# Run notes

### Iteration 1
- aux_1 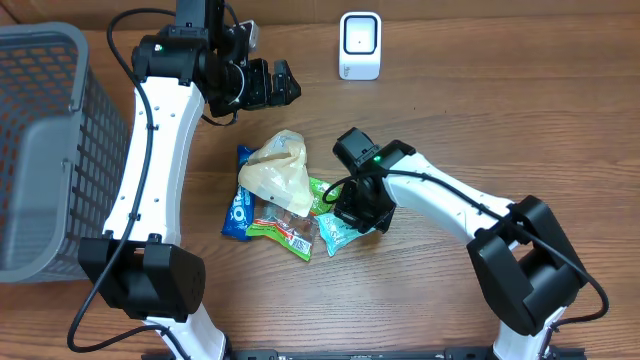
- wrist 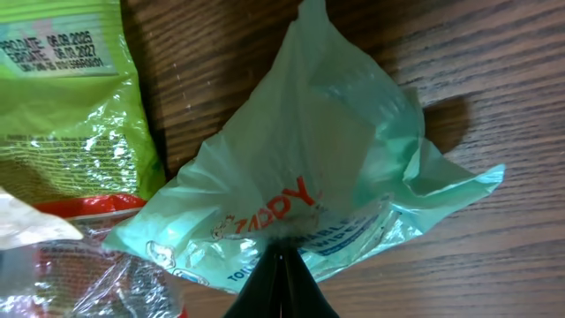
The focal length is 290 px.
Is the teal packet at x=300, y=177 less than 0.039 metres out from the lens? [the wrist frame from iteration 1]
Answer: no

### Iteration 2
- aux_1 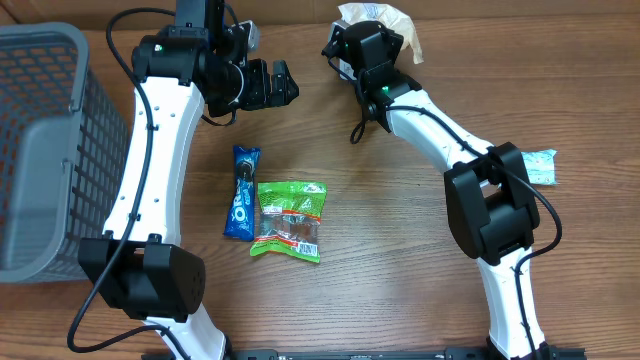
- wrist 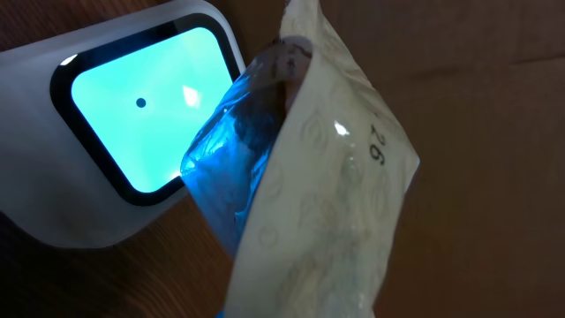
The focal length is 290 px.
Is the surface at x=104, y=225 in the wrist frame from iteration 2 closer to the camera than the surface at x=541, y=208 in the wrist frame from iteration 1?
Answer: no
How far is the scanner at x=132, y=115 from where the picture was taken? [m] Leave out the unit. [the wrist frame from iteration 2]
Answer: 0.131
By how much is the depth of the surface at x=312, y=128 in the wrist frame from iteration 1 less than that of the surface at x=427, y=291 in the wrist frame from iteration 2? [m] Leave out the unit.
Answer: 0.258
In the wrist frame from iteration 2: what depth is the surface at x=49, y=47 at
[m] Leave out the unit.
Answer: 0.105
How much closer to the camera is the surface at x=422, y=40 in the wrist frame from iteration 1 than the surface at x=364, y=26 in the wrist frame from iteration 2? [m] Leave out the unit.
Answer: 0.116
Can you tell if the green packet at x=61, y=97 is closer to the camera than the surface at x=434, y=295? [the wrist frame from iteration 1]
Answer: yes
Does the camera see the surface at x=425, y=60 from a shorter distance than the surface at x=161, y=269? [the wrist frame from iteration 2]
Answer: yes
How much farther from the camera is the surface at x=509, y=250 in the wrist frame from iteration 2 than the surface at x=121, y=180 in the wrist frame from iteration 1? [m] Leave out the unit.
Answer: 0.147
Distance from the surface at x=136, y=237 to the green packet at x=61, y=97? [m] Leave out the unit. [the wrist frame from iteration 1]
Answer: 0.054
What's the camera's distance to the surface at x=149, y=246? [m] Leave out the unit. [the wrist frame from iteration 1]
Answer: 0.105
